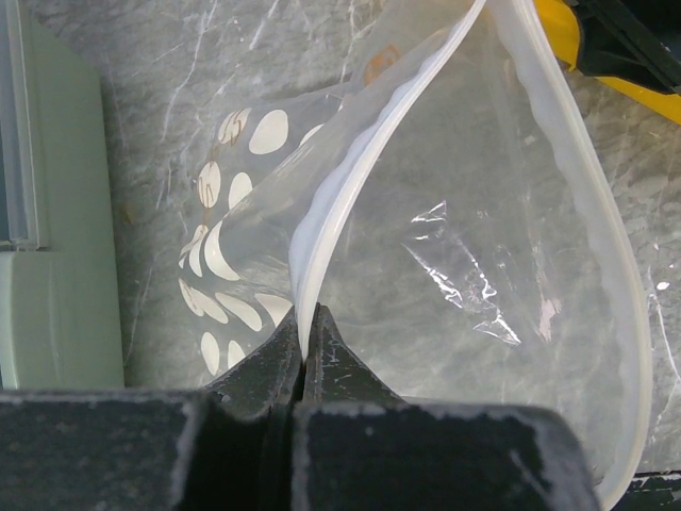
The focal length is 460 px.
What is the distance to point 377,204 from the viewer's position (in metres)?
0.356

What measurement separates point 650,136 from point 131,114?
1.324 ft

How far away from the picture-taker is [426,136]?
1.154ft

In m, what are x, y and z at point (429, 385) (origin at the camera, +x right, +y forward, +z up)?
(0.068, 0.353, -0.100)

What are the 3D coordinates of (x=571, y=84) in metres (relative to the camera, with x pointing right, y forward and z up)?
(0.171, 0.341, 0.126)

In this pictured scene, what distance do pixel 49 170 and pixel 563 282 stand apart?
36.4 centimetres

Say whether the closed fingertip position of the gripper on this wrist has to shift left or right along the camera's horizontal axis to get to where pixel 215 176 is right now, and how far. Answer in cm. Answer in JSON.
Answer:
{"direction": "left", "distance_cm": 8.6}

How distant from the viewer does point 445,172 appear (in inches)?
13.81

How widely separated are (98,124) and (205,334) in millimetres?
189

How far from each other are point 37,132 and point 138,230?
0.377 feet

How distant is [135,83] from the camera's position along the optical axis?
1.243 ft

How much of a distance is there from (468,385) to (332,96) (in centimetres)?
24.5

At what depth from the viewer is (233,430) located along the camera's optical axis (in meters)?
0.042

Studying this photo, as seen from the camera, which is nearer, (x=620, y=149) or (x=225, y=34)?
(x=620, y=149)

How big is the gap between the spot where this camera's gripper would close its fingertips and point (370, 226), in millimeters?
215

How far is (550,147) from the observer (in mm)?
341

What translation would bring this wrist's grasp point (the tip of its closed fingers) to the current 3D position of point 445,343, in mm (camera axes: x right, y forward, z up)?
(89, 202, -49)

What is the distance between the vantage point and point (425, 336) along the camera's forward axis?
1.158 ft

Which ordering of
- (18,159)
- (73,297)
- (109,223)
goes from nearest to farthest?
1. (18,159)
2. (73,297)
3. (109,223)

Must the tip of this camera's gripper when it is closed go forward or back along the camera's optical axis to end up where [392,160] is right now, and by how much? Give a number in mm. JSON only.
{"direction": "forward", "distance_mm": 206}

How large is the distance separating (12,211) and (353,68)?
25.5 cm

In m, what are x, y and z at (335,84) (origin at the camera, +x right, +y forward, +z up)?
(-0.004, 0.360, 0.134)

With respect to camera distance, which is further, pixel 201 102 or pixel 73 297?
pixel 201 102

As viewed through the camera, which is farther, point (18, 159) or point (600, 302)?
point (600, 302)

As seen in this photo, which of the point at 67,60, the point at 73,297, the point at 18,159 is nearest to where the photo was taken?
the point at 18,159

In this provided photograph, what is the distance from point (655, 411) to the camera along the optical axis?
33.4 cm

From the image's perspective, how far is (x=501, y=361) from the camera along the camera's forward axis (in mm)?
347
